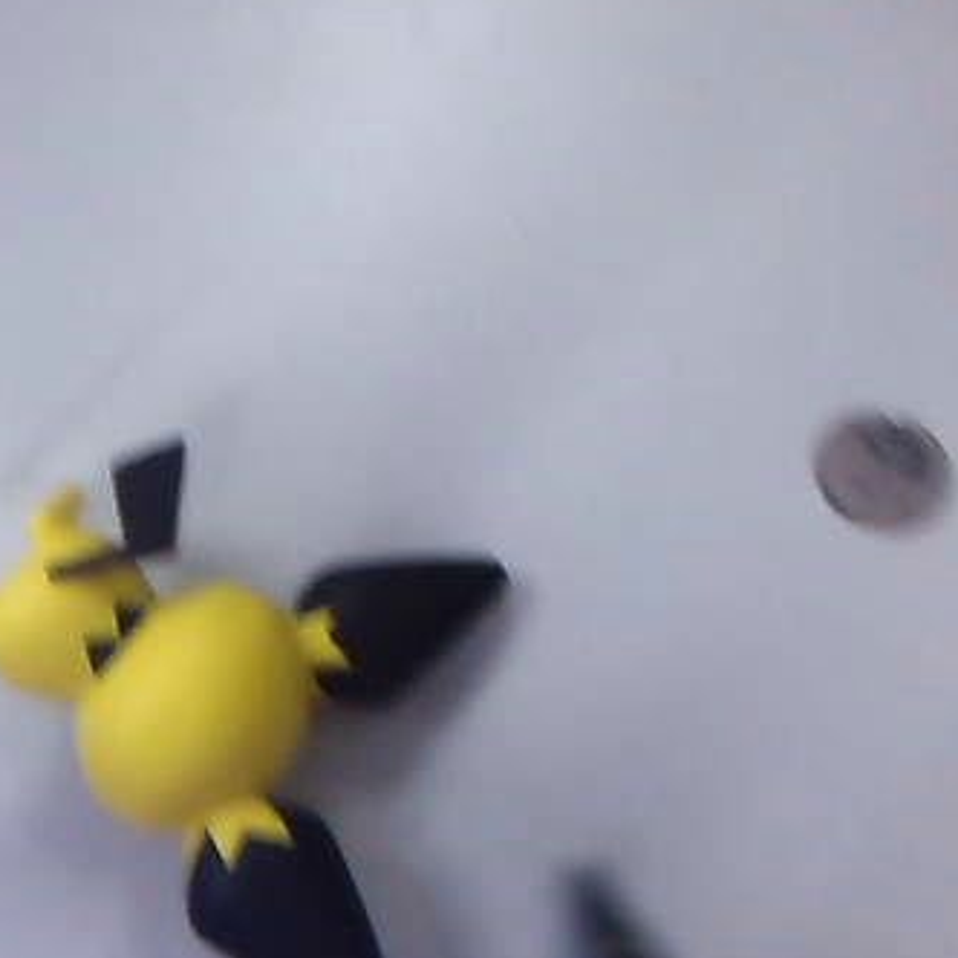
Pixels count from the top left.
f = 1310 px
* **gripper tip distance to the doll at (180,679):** 7.1 cm.
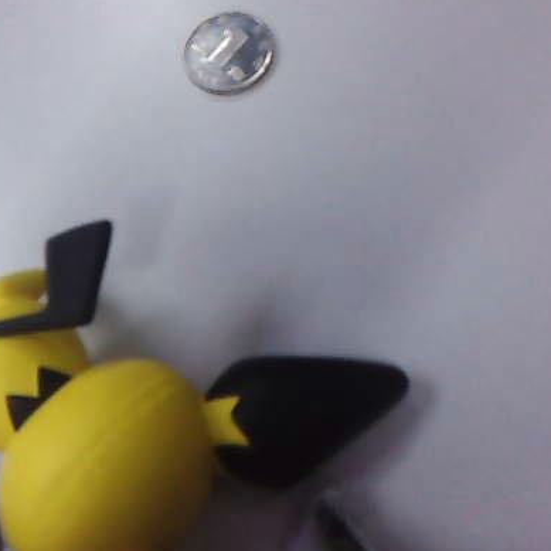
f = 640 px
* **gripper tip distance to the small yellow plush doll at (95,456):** 1.9 cm.
